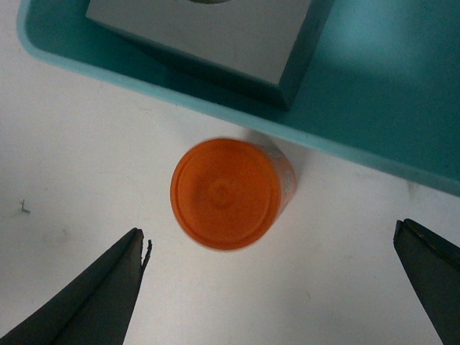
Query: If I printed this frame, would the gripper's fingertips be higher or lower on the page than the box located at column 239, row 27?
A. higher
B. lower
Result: B
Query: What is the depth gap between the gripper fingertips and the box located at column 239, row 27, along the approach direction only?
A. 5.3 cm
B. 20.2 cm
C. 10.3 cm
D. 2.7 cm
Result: A
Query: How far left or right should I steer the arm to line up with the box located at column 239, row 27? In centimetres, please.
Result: left: 0.5 cm
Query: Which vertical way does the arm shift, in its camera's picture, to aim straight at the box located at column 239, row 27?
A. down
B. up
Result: B
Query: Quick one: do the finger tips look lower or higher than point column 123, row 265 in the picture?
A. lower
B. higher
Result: B
